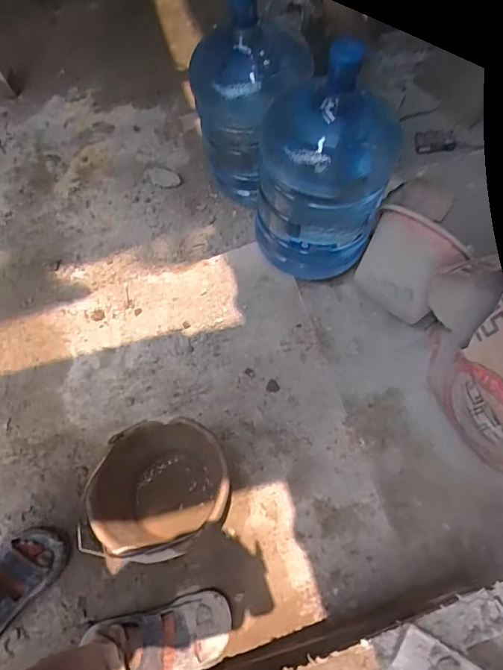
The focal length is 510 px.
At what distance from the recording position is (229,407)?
111.5 centimetres

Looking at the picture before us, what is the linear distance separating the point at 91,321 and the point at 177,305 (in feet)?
0.688

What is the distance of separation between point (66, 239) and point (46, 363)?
371 millimetres

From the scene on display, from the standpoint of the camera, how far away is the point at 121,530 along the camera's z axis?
0.923m

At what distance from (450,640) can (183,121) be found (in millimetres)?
1422

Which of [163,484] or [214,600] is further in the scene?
[163,484]

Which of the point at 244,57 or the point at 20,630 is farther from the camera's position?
the point at 244,57

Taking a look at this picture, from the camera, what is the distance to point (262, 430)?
1.092 m

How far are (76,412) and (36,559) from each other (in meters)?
0.299

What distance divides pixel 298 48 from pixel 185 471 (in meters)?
0.891

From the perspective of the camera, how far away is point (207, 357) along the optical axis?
3.844 feet

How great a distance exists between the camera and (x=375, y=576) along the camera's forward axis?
94.6cm

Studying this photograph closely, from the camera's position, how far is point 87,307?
1239mm

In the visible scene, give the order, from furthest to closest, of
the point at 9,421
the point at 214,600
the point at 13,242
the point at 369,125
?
1. the point at 13,242
2. the point at 9,421
3. the point at 369,125
4. the point at 214,600

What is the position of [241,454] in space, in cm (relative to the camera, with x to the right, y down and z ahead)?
(-2.1, 25.1, 107.4)

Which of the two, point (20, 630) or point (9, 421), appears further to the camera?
point (9, 421)

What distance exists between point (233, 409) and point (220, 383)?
0.227 feet

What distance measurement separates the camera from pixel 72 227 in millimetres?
1360

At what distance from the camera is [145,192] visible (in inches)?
54.82

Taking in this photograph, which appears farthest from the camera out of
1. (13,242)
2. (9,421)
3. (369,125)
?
(13,242)

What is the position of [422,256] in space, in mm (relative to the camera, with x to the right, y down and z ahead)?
(321, -148, 956)

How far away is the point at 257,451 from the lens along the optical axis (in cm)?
107.2

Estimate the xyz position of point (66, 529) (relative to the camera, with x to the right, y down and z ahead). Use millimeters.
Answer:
(-366, 385, 1007)
